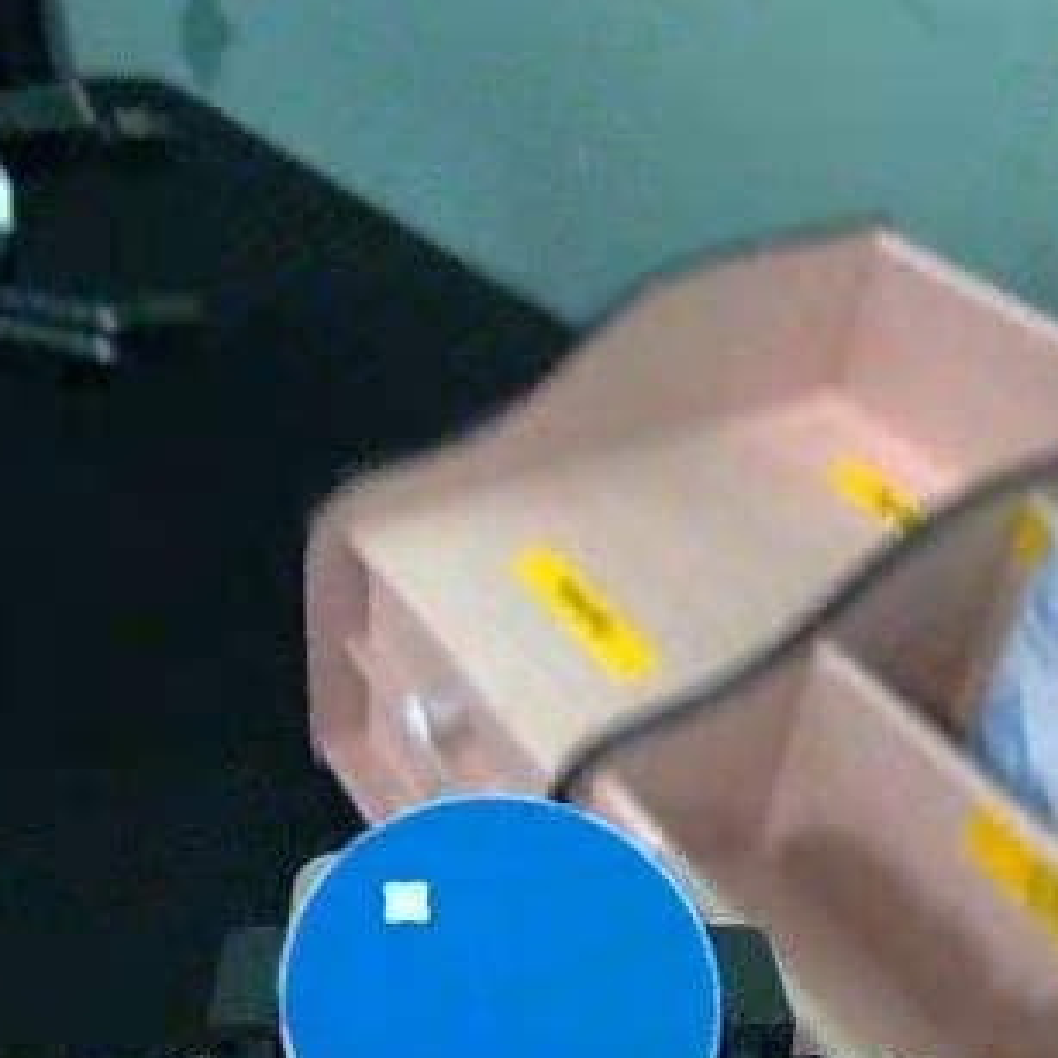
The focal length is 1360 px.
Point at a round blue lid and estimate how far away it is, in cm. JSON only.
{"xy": [497, 977], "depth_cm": 14.4}
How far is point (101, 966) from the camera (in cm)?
34.3
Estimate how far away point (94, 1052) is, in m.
0.325
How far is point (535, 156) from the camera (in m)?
0.621
